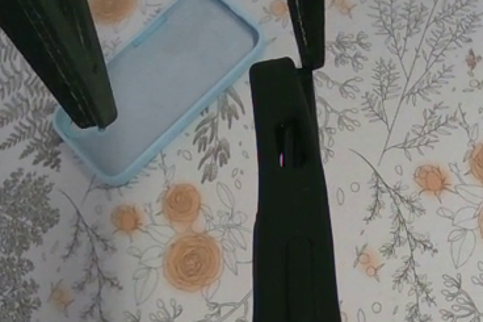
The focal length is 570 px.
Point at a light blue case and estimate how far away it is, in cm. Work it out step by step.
Position in the image: (197, 45)
Edge pixels: (80, 157), (238, 9)
Size in the image = sqrt((238 - 80)**2 + (157 - 9)**2) = 216 px
Real size ~ 15.6 cm
Depth = focal length * real size / size in the image = 570 * 15.6 / 216 = 41.2 cm
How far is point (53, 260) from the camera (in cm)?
38.4
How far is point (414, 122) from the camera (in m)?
0.377
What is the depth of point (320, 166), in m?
0.105
